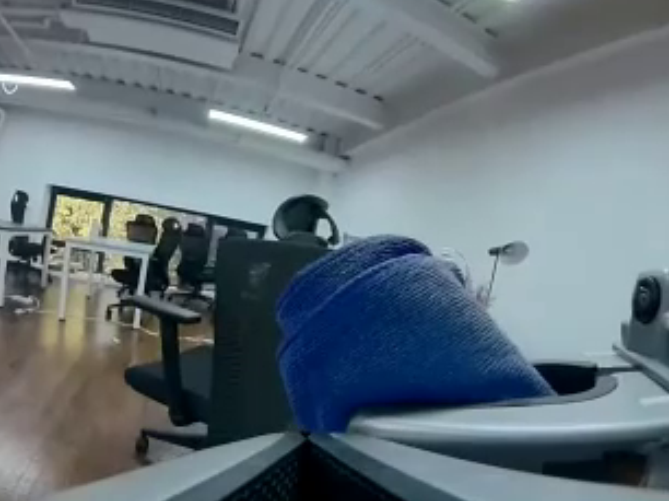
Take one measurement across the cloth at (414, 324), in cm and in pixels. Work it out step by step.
Actual size ≈ 8.0 cm
Opposite edges: (277, 347), (489, 313)
Size in pixels = √((489 - 277)² + (347 - 313)²) = 215 px
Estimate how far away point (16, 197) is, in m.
3.42
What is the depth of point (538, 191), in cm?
194.6
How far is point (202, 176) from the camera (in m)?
4.79
